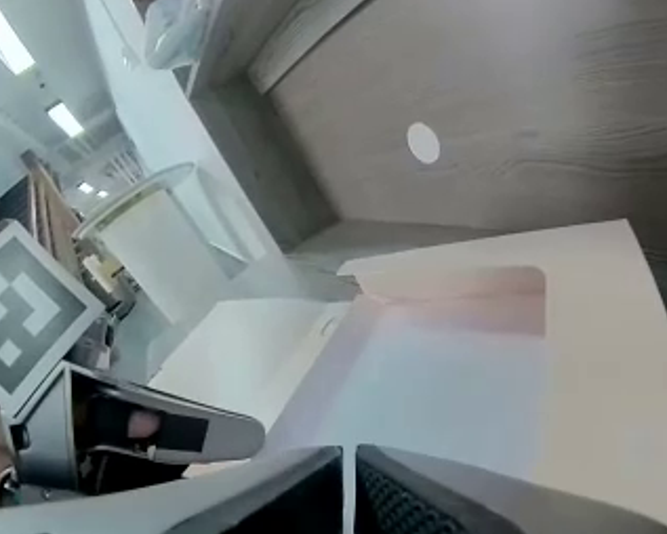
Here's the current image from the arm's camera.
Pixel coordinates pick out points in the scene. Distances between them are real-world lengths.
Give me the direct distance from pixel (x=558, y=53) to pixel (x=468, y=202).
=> Around 18.8 cm.
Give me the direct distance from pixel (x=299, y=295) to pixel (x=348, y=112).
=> Around 26.2 cm.
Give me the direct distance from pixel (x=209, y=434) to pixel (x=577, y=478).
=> Around 17.6 cm.
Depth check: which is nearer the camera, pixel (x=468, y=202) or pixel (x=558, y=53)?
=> Pixel (x=558, y=53).
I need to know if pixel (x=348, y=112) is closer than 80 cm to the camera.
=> Yes.
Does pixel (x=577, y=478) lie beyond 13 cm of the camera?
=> No.
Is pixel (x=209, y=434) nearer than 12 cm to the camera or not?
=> No.
